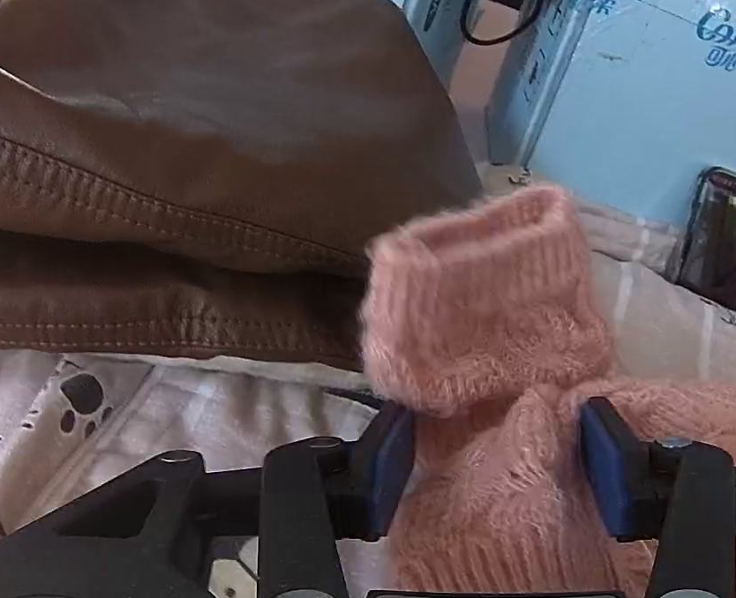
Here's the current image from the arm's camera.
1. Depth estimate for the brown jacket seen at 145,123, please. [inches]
6.1 inches
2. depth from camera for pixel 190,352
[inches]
7.1 inches
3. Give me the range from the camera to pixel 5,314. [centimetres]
15.9 centimetres
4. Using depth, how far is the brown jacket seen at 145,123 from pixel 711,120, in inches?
11.2 inches
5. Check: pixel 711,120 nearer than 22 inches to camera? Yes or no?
yes
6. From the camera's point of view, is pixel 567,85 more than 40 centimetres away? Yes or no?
no
